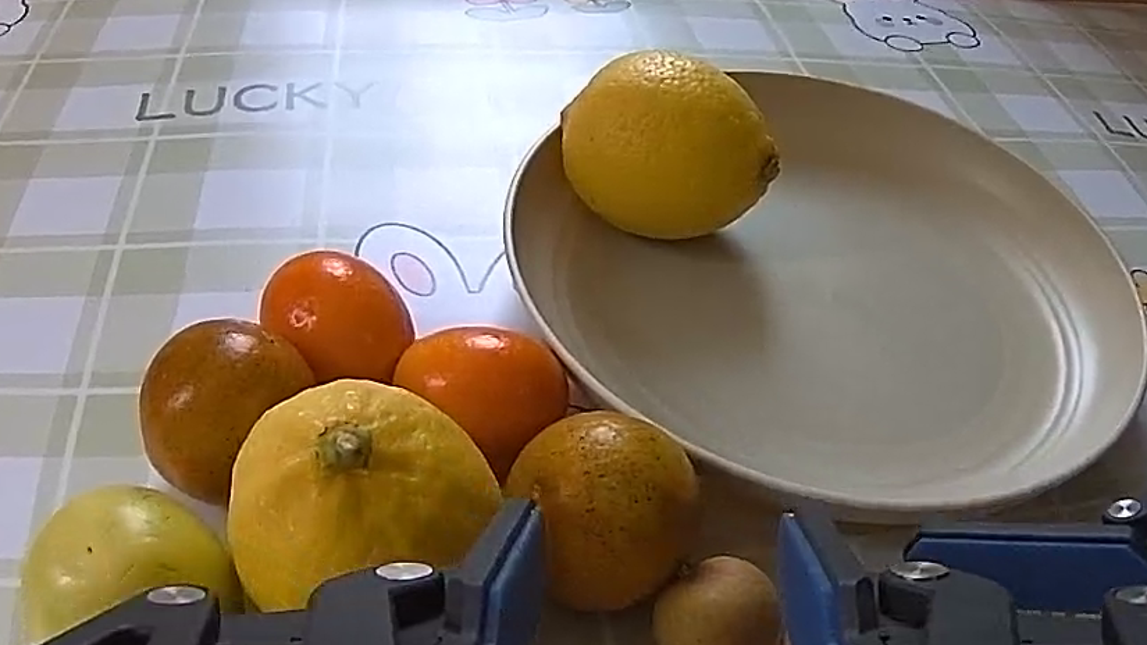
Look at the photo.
Not the pixel distance, the real one: how far is the green fruit at [117, 542] from the cream plate at [912, 335]?
a. 11 centimeters
b. 22 centimeters
c. 5 centimeters
=> b
To grasp the yellow-green fruit at [665, 148], what opening width is needed?
a. 6 centimeters
b. 10 centimeters
=> a
If I'm looking through this camera, how far away is the cream plate at [912, 335]?
a. 56 centimeters
b. 9 centimeters
c. 30 centimeters
d. 17 centimeters
=> c
